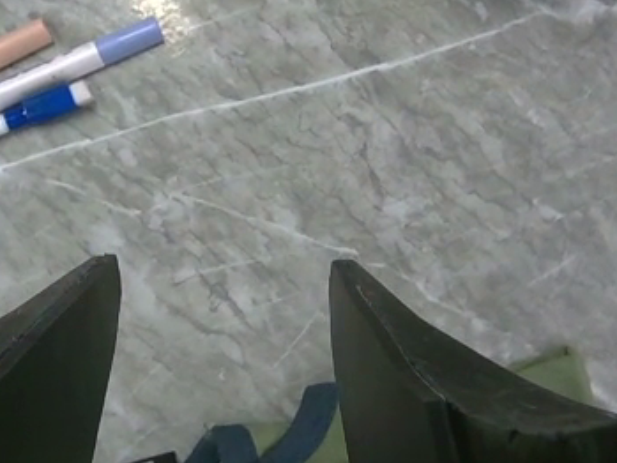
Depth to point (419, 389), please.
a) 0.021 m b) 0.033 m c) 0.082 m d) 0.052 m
c)
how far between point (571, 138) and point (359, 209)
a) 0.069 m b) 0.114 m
b)
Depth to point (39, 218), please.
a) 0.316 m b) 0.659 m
a)
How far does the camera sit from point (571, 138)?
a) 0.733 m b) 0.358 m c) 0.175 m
b)
